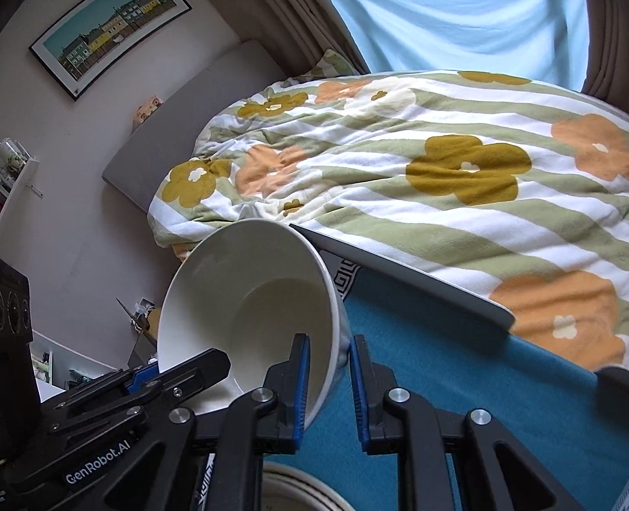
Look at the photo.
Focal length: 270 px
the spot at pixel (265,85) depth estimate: 126.3 cm
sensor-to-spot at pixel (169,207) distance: 86.9 cm
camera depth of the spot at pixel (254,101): 111.6 cm
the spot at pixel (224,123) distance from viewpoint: 102.1 cm
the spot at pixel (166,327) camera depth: 13.8 cm
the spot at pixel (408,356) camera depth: 22.3 cm
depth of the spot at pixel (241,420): 6.4 cm
